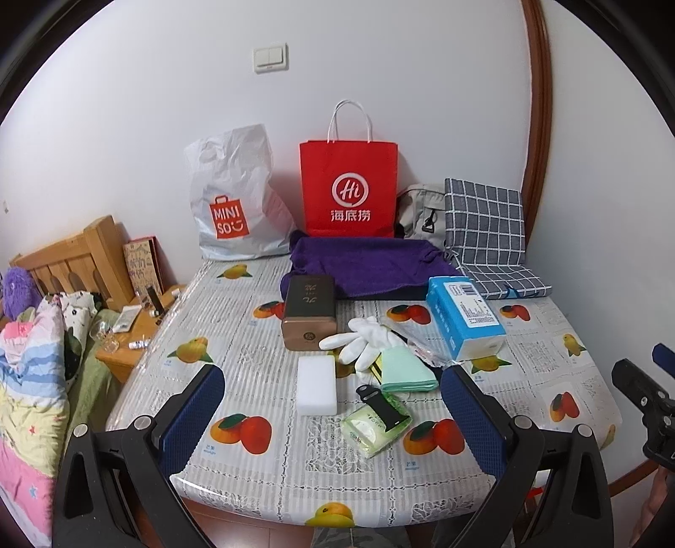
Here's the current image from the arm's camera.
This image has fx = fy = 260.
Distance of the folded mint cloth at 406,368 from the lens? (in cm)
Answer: 31 centimeters
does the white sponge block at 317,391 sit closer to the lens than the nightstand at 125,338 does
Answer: yes
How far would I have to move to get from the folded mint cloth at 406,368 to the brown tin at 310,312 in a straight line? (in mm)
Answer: 159 millimeters
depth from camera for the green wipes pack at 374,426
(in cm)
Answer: 27 centimeters
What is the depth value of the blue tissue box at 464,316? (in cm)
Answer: 37 centimeters
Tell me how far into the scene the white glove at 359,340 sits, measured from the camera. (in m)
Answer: 0.35 meters
